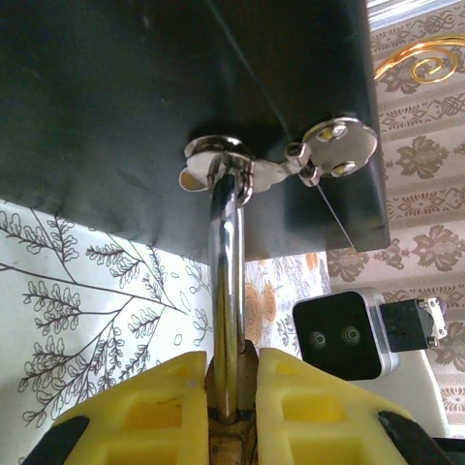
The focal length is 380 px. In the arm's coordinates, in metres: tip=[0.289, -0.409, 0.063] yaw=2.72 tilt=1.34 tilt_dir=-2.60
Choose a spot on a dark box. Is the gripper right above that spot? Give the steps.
Dark box: pixel (107, 97)
Where the gripper would land: (93, 379)
Gap right in the picture ≈ -0.061 m (measured parallel to the ground, though from here the point appears right of the landing spot)
Gap up in the picture ≈ 0.032 m
Picture right, in the arm's axes = (cos(yaw), sin(yaw)) = (cos(2.72), sin(2.72)) = (-0.912, 0.409)
Picture up, in the arm's axes = (-sin(yaw), cos(yaw)) = (-0.409, -0.912)
Move = gap right × picture right + gap up × picture up = -0.061 × (-0.912, 0.409) + 0.032 × (-0.409, -0.912) = (0.043, -0.054) m
Target = tip + move = (0.289, -0.409) + (0.043, -0.054) = (0.332, -0.463) m
Distance to move = √(0.043² + (-0.054)²) = 0.069 m
Lined up (within 0.02 m)? 0.069 ≥ 0.02, so no
